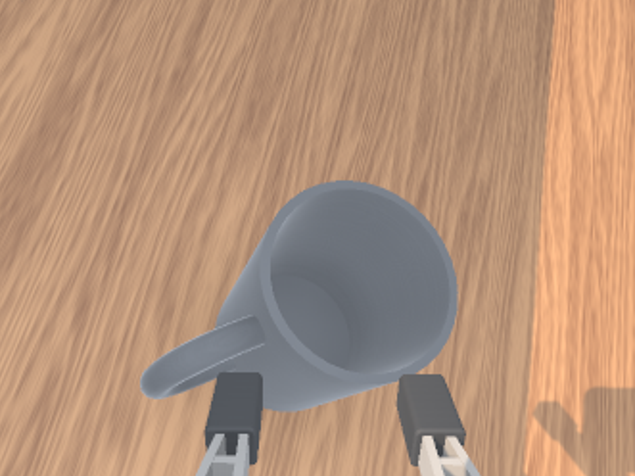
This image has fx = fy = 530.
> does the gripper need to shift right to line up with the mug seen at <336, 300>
yes
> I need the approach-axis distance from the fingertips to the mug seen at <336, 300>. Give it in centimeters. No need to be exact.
13
